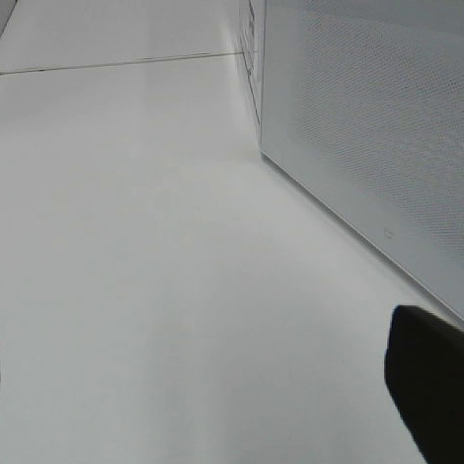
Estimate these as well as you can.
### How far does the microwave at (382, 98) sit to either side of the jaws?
0.141 m to the right, approximately.

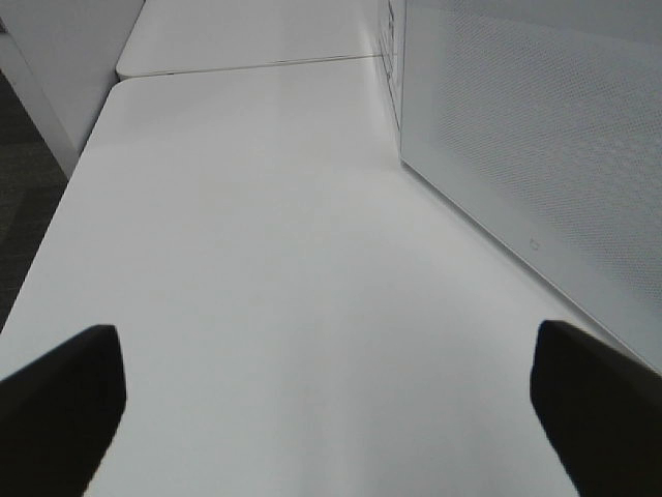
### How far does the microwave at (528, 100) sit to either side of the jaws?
0.140 m to the right, approximately.

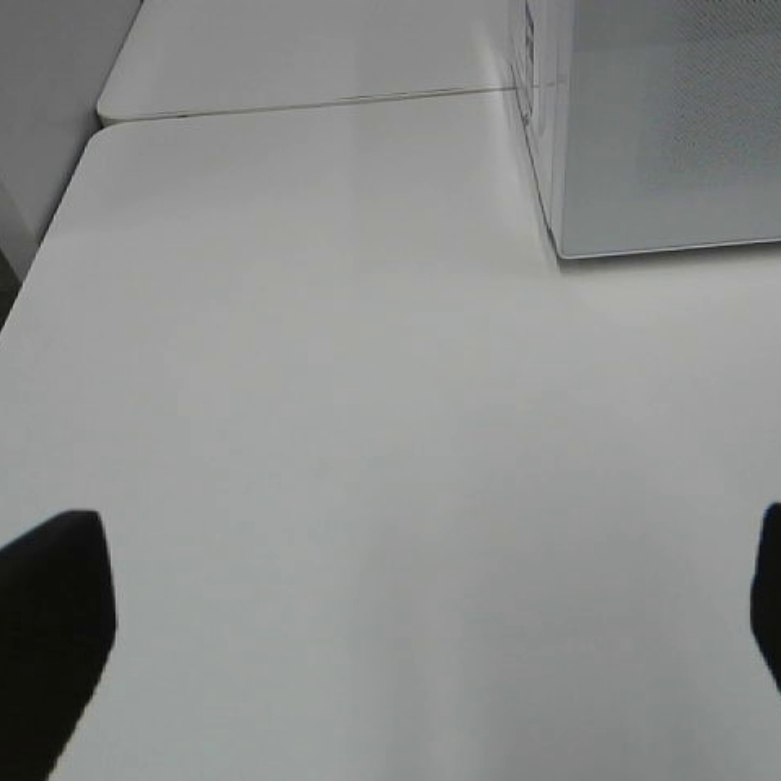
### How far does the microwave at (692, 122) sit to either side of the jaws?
0.148 m to the right, approximately.

